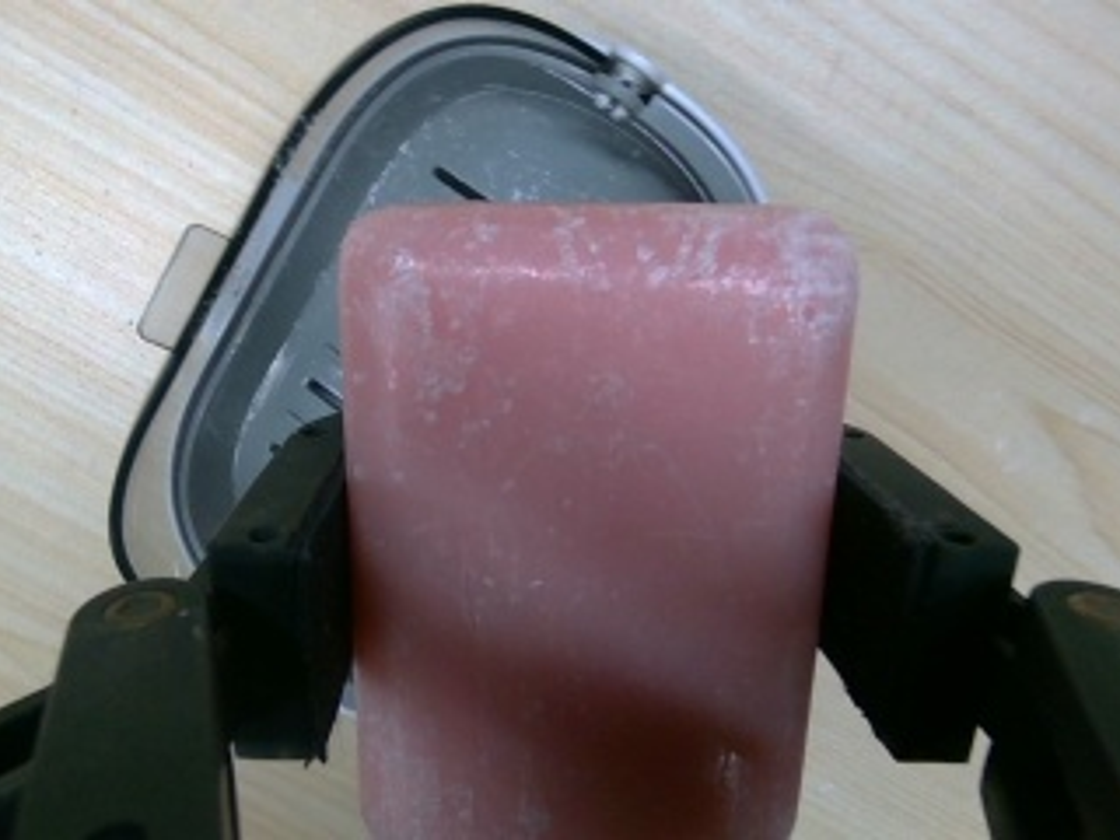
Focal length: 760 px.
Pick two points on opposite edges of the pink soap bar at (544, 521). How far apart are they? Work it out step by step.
Real size ≈ 4.9 cm
Endpoints: (355, 521), (827, 521)
Size in pixels = 827 - 355 = 472 px
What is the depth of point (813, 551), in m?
0.08
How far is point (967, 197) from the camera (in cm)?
16.9
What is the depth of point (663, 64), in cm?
16.2
